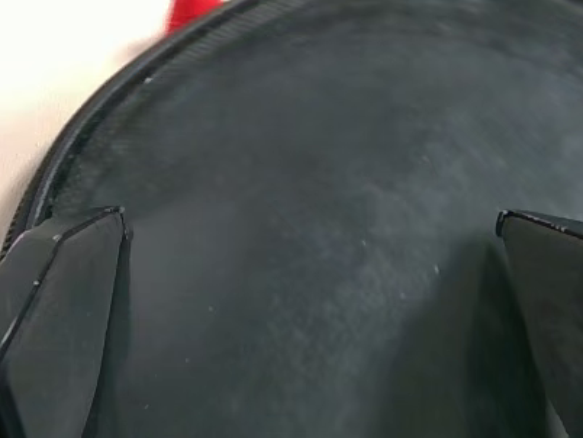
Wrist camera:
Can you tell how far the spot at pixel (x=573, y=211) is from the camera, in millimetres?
It's roughly 118 millimetres from the lens.
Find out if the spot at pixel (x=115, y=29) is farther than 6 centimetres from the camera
Yes
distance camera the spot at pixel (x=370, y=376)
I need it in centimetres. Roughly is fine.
Around 10 centimetres.
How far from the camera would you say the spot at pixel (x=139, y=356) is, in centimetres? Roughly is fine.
It's 9 centimetres away.
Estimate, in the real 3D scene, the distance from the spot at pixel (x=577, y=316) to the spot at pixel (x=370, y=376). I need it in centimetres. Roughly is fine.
It's about 3 centimetres.
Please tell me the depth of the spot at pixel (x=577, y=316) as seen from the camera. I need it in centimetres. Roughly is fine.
I'd estimate 8 centimetres.
